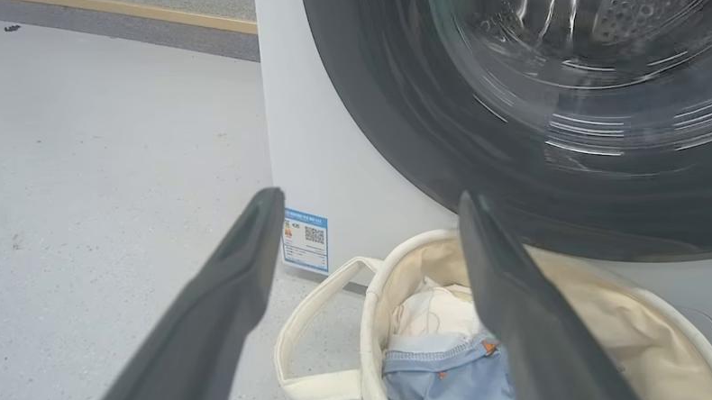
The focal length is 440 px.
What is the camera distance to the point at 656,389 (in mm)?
403

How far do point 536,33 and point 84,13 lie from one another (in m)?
1.459

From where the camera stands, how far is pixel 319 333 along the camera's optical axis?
606 mm

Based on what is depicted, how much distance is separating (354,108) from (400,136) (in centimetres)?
4.9

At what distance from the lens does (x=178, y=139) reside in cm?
95.3

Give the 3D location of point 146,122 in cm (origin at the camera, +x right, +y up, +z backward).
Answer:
(-46.4, 17.1, -99.8)

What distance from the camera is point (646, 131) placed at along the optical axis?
362 mm

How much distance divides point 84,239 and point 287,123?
0.465m

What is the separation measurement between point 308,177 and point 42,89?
3.086 feet

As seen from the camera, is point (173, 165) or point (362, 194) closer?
point (362, 194)

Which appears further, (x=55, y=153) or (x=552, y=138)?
(x=55, y=153)

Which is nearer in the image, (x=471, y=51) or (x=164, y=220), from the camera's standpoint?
(x=471, y=51)

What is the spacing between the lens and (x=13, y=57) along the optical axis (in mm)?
1221

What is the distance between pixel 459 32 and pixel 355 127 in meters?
0.139

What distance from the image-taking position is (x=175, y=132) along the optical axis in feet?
3.196

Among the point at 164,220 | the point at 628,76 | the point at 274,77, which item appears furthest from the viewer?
the point at 164,220

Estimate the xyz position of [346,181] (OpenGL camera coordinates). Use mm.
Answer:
(-11, 21, -510)

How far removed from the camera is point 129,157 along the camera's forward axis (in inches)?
35.62

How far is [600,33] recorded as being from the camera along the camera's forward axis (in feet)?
1.138

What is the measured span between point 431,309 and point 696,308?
30.5 cm

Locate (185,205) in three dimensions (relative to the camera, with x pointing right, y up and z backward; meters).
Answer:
(-0.299, -0.010, -0.802)

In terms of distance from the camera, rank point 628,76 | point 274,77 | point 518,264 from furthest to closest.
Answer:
1. point 274,77
2. point 628,76
3. point 518,264

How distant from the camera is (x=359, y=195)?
51.9 cm
